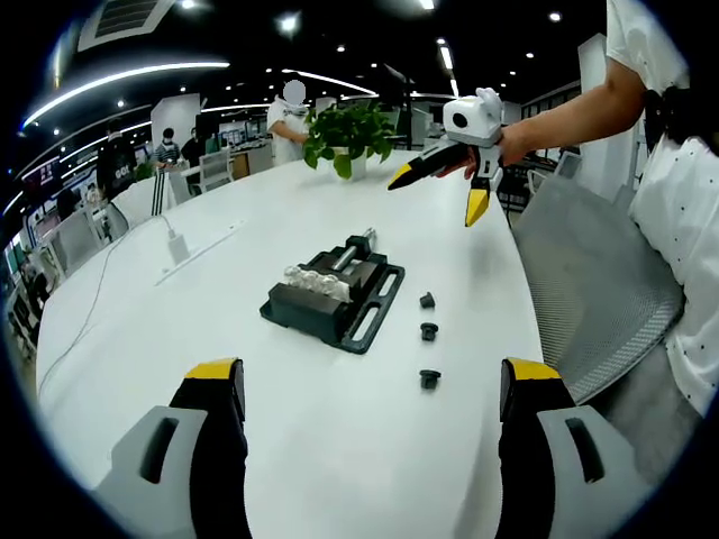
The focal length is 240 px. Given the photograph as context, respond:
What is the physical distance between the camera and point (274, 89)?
453.1cm

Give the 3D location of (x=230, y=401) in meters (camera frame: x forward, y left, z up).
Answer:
(0.069, 0.053, -0.054)

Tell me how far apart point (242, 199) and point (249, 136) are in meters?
6.059

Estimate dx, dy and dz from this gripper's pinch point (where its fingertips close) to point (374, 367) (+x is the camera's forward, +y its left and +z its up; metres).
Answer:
(0.086, -0.002, -0.038)

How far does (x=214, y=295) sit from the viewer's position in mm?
285

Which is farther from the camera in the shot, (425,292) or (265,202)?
(265,202)

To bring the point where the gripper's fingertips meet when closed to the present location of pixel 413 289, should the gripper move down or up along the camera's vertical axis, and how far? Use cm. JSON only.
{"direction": "up", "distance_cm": 2.4}

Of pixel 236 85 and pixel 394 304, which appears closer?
pixel 394 304

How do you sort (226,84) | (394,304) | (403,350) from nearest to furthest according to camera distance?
(403,350) < (394,304) < (226,84)

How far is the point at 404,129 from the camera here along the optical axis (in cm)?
186.9

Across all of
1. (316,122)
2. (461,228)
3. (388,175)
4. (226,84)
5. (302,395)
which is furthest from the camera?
(226,84)

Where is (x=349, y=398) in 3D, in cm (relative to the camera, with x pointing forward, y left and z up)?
(17.5, 1.5, -11.3)

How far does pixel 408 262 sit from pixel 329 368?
0.678ft

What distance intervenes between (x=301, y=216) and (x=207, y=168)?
9.602 ft

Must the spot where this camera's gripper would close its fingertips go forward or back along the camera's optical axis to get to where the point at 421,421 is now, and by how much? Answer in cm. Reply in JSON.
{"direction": "forward", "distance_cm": 3.8}

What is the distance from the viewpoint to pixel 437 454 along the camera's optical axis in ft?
0.418

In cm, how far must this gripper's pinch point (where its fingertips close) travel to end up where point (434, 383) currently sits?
9.5

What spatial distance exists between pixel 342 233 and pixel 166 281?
1.154 feet

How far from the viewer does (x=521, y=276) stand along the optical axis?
0.314 meters

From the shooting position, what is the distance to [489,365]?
0.193 metres

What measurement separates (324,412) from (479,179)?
30.4 cm

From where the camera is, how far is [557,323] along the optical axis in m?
0.218

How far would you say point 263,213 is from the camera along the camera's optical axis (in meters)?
0.565

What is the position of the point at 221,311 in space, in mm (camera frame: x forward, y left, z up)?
(260, 189, -64)

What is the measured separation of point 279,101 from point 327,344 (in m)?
1.777

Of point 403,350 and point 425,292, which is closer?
point 403,350

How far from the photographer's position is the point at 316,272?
239mm
